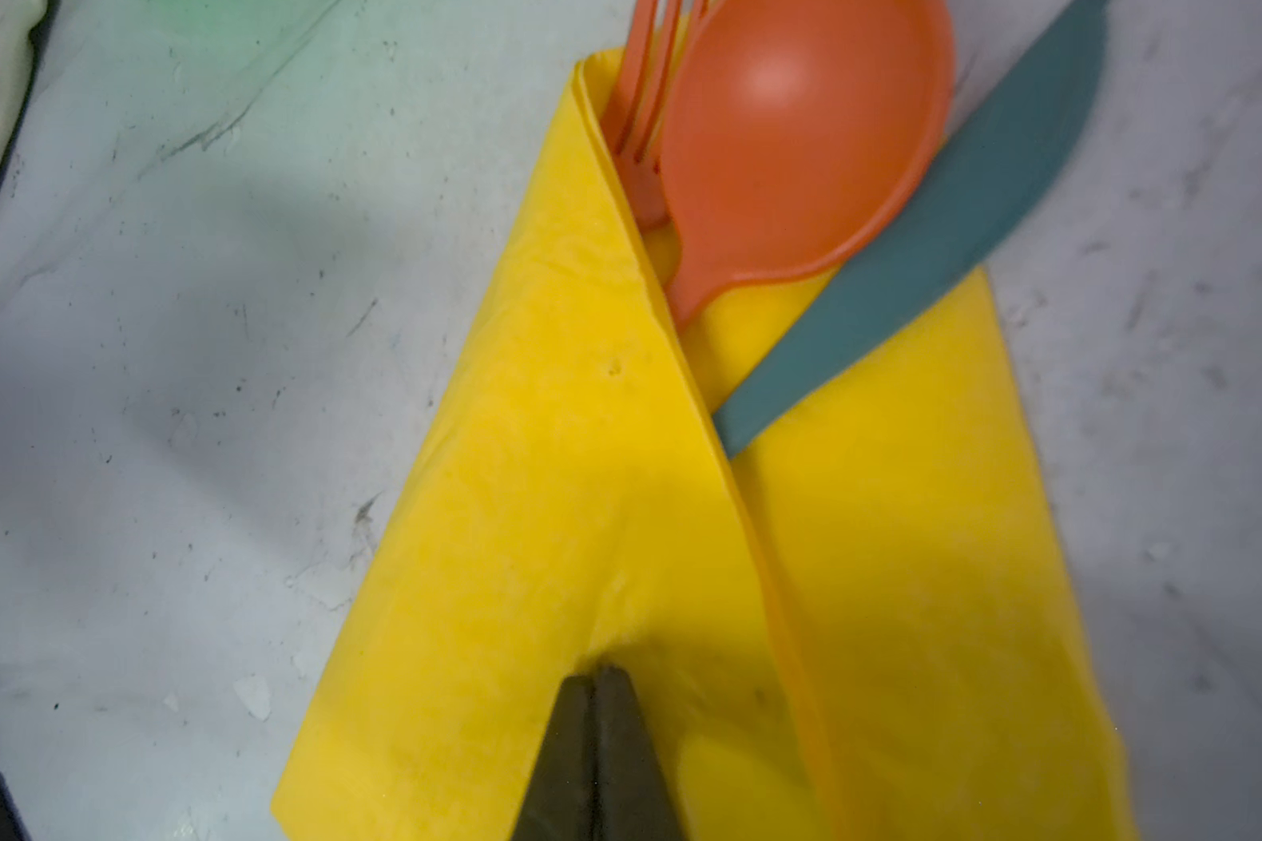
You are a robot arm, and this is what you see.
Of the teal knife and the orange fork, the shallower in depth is the teal knife.
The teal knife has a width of 12 millimeters.
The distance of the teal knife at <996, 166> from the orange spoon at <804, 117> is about 26 millimeters.
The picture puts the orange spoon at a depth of 77 millimeters.
